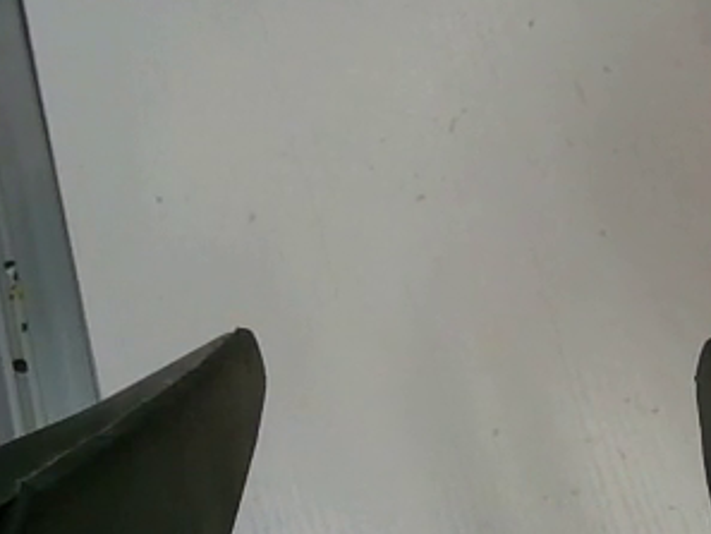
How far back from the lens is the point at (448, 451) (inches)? Approximately 13.4 in.
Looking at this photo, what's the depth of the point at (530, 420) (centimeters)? Approximately 33.8 cm.
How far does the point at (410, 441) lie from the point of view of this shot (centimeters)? The point at (410, 441) sits about 34.2 cm away.
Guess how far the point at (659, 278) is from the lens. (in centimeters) It's 34.6 cm away.
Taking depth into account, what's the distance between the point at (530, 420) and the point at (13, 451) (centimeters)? They're about 25.7 cm apart.
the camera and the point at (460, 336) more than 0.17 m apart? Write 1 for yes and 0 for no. 1
